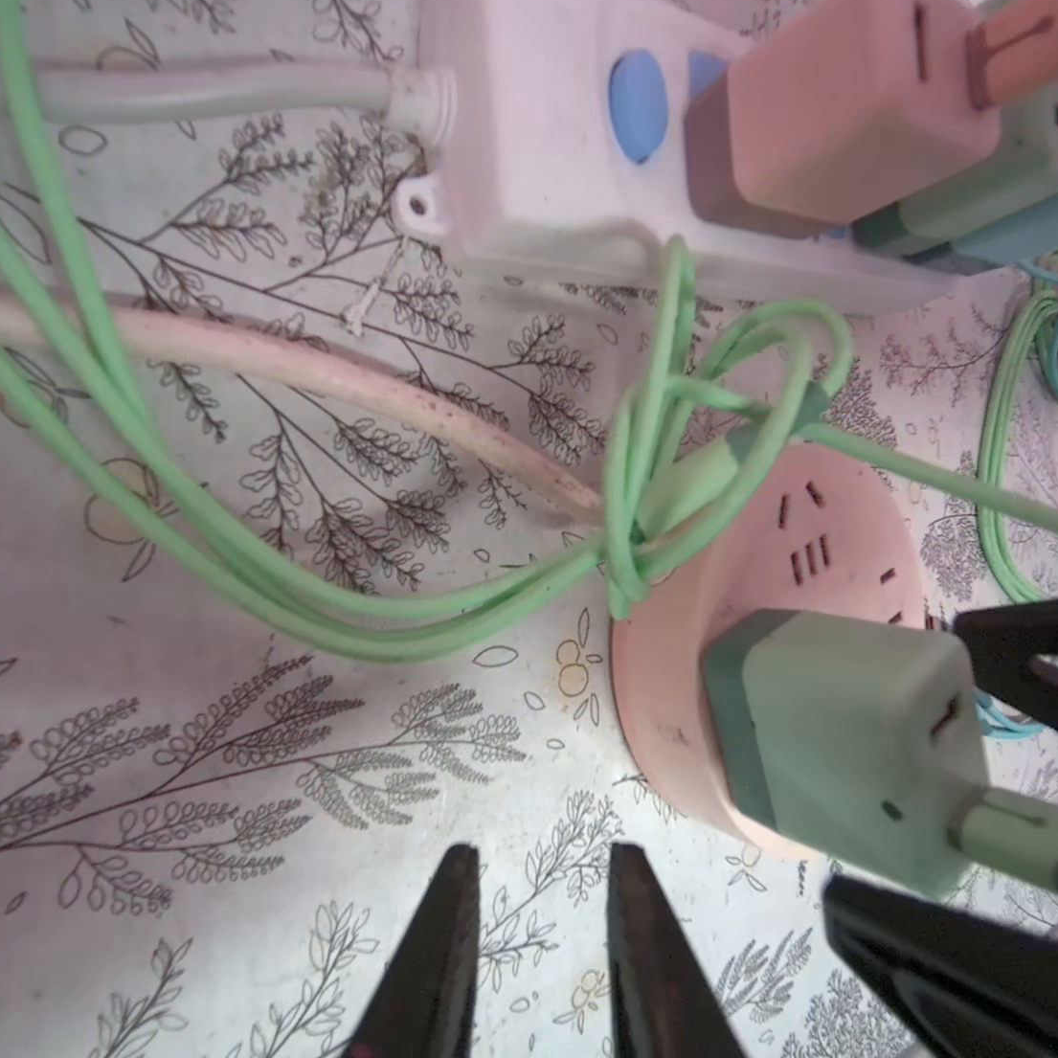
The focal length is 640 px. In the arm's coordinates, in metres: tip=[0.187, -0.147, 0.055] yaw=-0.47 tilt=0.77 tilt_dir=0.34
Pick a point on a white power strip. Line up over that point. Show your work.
White power strip: pixel (538, 202)
Where the gripper would land: (410, 785)
Error right in the picture ≈ 0.011 m
Error up in the picture ≈ 0.107 m
Picture right, in the arm's axes = (cos(yaw), sin(yaw)) = (cos(-0.47), sin(-0.47)) = (0.892, -0.453)
Picture up, in the arm's axes = (-sin(yaw), cos(yaw)) = (0.453, 0.892)
Move = error right · picture right + error up · picture up = 0.011 · (0.892, -0.453) + 0.107 · (0.453, 0.892) = (0.058, 0.090) m
New position = tip + move = (0.187, -0.147) + (0.058, 0.090) = (0.245, -0.057) m
Length of the move = √(0.058² + 0.090²) = 0.107 m
Lined up to begin with (within 0.02 m)? 0.107 ≥ 0.02, so no
